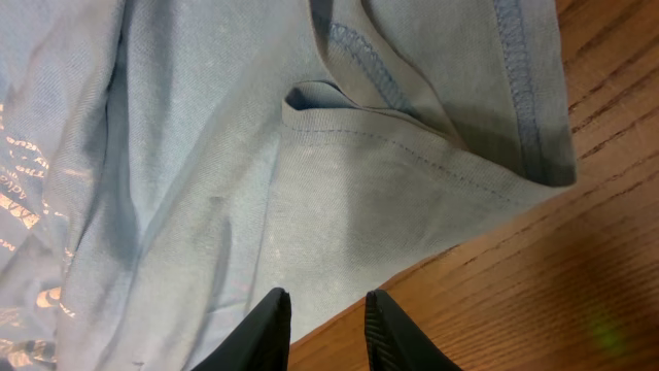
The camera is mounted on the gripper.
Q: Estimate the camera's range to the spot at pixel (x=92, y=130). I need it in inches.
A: 5.3 in
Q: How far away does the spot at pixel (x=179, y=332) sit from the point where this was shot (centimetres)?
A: 21.5 cm
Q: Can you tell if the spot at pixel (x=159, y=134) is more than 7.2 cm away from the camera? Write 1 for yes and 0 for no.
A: 1
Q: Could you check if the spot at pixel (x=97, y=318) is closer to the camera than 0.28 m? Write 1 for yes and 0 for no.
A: 1
